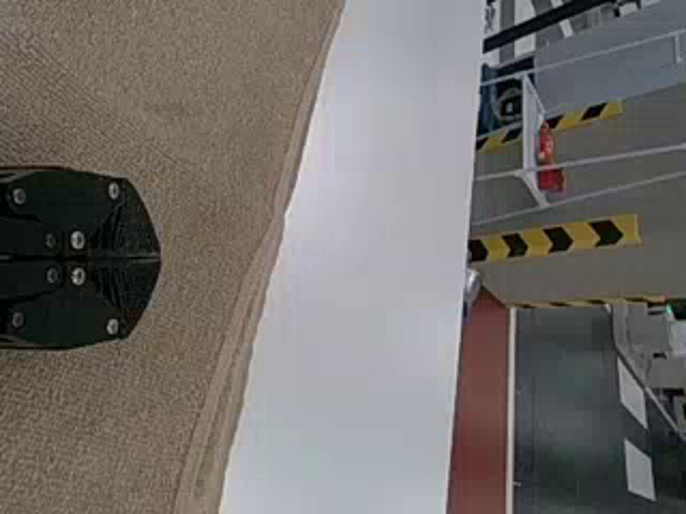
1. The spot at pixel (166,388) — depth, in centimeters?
about 20.7 centimeters
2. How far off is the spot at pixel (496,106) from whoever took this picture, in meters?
about 2.685 meters
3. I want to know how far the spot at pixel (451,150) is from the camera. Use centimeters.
about 51.1 centimeters
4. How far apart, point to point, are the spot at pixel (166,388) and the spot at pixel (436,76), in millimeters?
about 436 millimeters
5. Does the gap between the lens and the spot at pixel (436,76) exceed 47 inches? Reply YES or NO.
NO
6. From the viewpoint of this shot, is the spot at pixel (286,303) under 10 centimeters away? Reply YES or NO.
NO
